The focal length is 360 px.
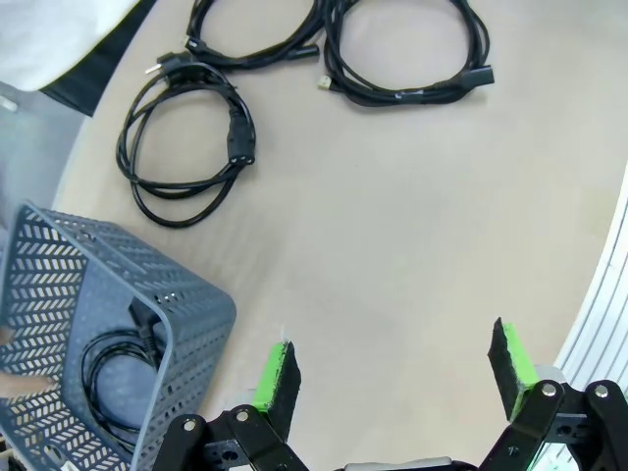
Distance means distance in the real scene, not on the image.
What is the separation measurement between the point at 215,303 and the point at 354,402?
6.22 inches

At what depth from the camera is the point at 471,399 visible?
0.288 m

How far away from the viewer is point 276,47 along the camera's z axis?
1.045ft

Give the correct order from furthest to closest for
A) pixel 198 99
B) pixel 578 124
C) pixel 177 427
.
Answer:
pixel 198 99, pixel 578 124, pixel 177 427

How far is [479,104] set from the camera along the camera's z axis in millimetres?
293

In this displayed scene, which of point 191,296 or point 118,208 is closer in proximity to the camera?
point 191,296

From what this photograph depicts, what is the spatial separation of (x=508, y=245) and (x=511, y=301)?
50 millimetres

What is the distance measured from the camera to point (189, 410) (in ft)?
1.005

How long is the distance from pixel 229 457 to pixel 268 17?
398 millimetres

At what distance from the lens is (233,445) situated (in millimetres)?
88

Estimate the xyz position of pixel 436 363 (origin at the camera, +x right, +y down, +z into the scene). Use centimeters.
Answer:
(10.9, 11.1, 29.6)

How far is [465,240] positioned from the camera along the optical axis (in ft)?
0.966

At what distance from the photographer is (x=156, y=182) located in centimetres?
35.7

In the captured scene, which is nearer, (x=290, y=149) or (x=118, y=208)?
(x=290, y=149)

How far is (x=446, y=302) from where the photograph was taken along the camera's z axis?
0.972 feet

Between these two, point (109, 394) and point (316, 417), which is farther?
point (109, 394)

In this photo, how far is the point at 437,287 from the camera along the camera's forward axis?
11.75 inches

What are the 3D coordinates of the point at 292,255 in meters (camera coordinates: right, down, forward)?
(-0.021, 0.013, 0.325)

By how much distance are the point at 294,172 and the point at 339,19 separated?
0.540ft

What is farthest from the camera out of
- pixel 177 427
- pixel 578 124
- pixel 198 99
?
pixel 198 99

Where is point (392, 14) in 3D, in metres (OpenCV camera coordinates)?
(0.079, -0.234, 0.310)

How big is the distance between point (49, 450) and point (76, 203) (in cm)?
32.2

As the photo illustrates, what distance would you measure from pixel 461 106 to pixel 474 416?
0.292m
